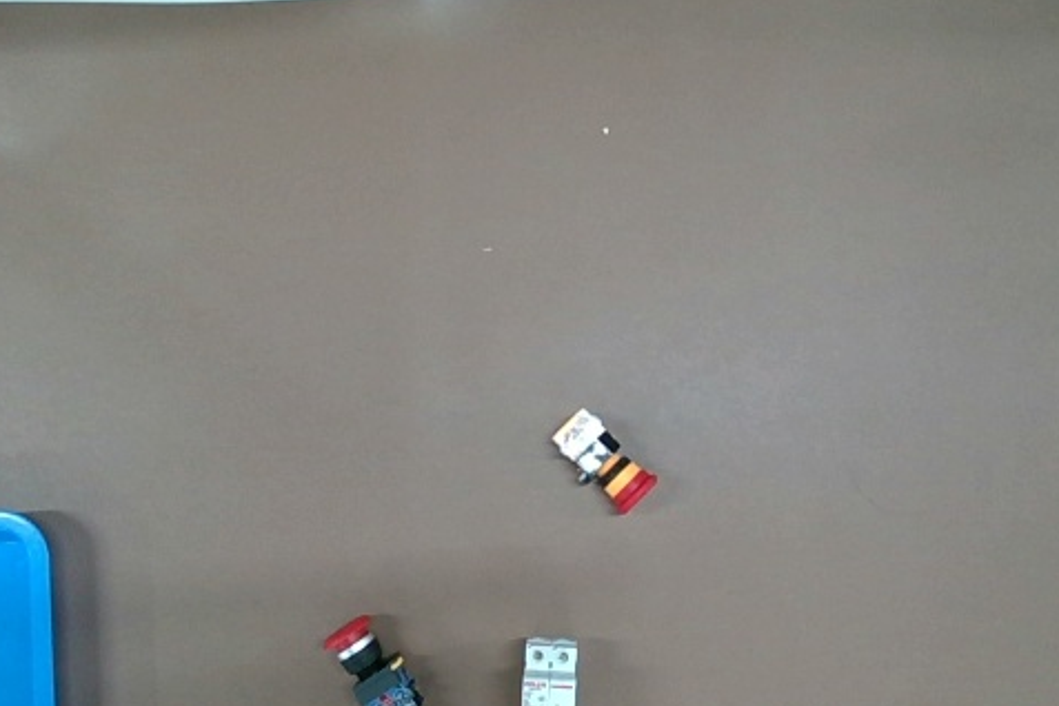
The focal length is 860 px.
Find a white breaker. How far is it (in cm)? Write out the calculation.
Pixel: (547, 684)
Endpoints: (522, 697), (575, 700)
Apparent size = √((575 - 522)² + (700 - 697)²) = 53 px
Physical size ≈ 3.5 cm
Distance from the camera = focal length × physical size / apparent size = 860 × 3.5 / 53 = 56.8 cm
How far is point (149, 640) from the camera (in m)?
0.63
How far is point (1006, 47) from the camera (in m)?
0.66
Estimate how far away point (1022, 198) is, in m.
0.65
